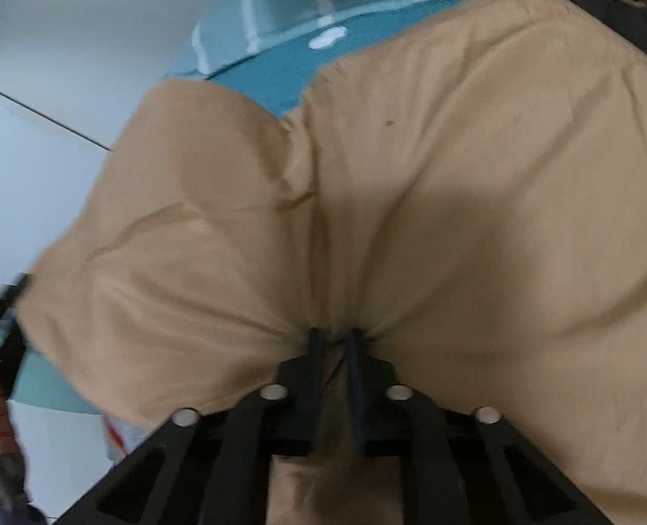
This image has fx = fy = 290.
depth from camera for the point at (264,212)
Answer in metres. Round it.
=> 0.12
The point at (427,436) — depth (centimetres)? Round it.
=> 6
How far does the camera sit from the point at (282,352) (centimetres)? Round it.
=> 11
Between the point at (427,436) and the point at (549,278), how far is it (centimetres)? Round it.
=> 7
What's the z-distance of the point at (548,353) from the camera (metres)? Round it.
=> 0.07
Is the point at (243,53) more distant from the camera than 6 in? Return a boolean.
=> True
